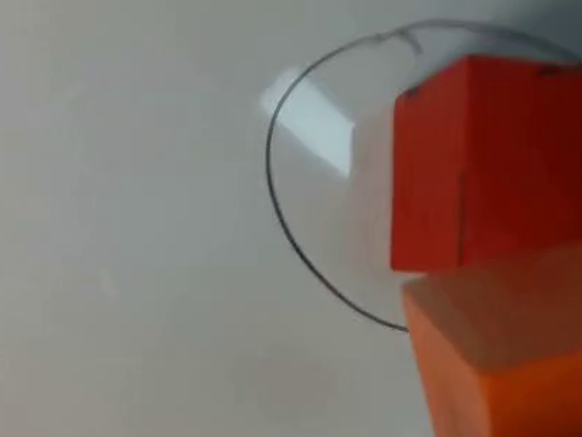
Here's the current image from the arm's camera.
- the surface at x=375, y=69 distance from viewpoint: 24.2 cm.
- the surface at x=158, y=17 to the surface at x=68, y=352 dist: 8.8 cm.
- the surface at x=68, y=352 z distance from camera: 22.1 cm.
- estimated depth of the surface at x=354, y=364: 23.3 cm.
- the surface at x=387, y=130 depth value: 24.0 cm.
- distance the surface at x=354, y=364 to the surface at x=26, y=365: 8.3 cm.
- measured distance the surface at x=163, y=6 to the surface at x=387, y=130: 6.6 cm.
